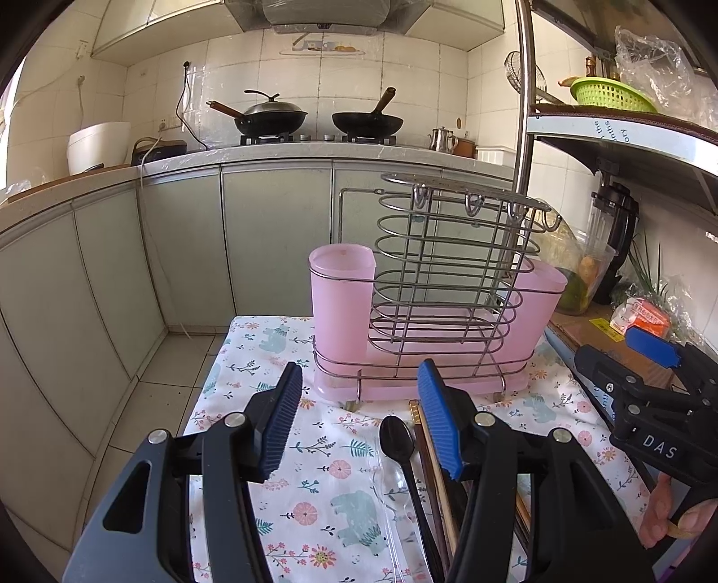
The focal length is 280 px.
Depth-wise, pixel (x=448, y=415) or pixel (x=315, y=389): which comes first?
pixel (x=448, y=415)
Let me know the depth of pixel (x=477, y=124).
46.5 in
How much distance separates the camera from pixel (x=454, y=341)?
13.4 in
So how much further back is pixel (x=224, y=308) than pixel (x=349, y=441), then?
31.0 in
Checking: how far is pixel (x=408, y=520) from my camera right now?
6.9 in
How far apart are pixel (x=454, y=341) and pixel (x=477, y=124) in real space, point to point?
54.8 in
